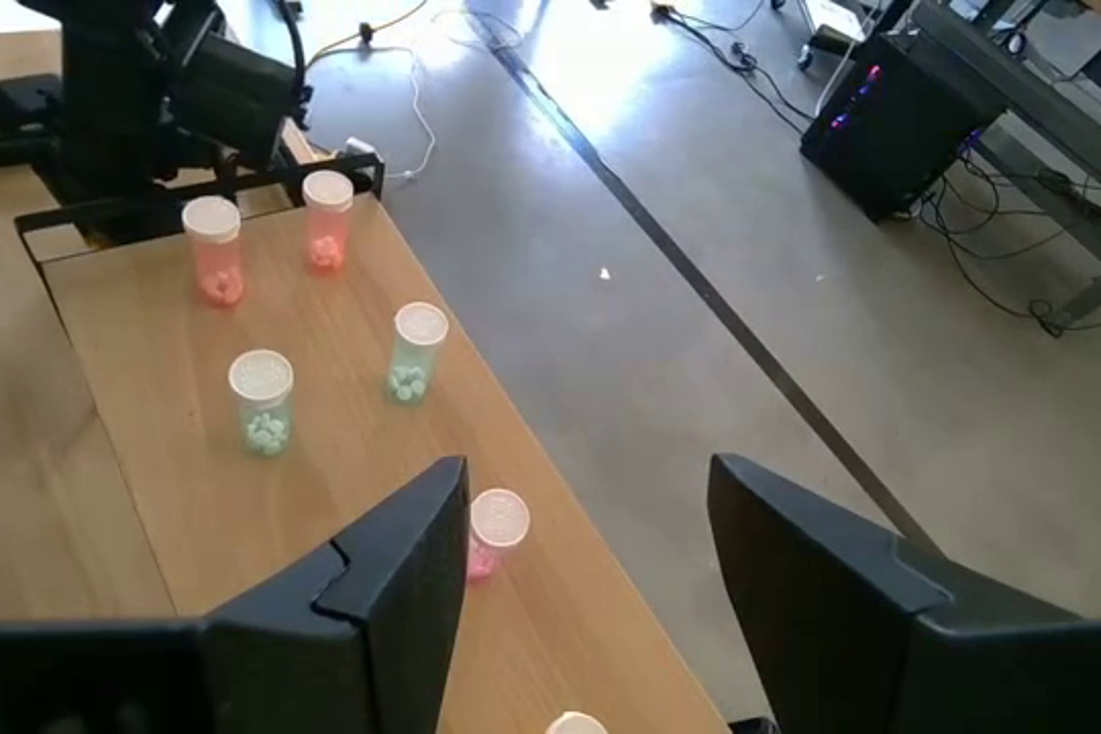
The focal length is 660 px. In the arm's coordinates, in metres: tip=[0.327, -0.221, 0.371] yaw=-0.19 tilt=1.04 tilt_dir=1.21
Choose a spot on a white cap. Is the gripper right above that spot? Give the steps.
White cap: at (213, 221)
Going straight down, the gripper lands at: (415, 722)
Offset right in the picture ~ -0.135 m
Offset up in the picture ~ 0.208 m
Picture right, in the arm's axes = (cos(yaw), sin(yaw)) = (cos(-0.19), sin(-0.19)) = (0.982, -0.189)
Picture up, in the arm's axes = (-sin(yaw), cos(yaw)) = (0.189, 0.982)
Move = offset right * picture right + offset up * picture up = -0.135 * (0.982, -0.189) + 0.208 * (0.189, 0.982) = (-0.093, 0.230) m
New position = tip + move = (0.327, -0.221) + (-0.093, 0.230) = (0.234, 0.009) m
Distance to move = sqrt((-0.093)**2 + 0.230**2) = 0.248 m
Lined up (within 0.02 m)? 0.248 >= 0.02, so no
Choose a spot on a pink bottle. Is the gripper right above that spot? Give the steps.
Pink bottle: at (327, 186)
Going straight down, the gripper lands at: (415, 722)
Offset right in the picture ~ -0.087 m
Offset up in the picture ~ 0.251 m
Picture right, in the arm's axes = (cos(yaw), sin(yaw)) = (cos(-0.19), sin(-0.19)) = (0.982, -0.189)
Picture up, in the arm's axes = (-sin(yaw), cos(yaw)) = (0.189, 0.982)
Move = offset right * picture right + offset up * picture up = -0.087 * (0.982, -0.189) + 0.251 * (0.189, 0.982) = (-0.038, 0.263) m
New position = tip + move = (0.327, -0.221) + (-0.038, 0.263) = (0.289, 0.042) m
Distance to move = sqrt((-0.038)**2 + 0.263**2) = 0.266 m
Lined up (within 0.02 m)? 0.266 >= 0.02, so no
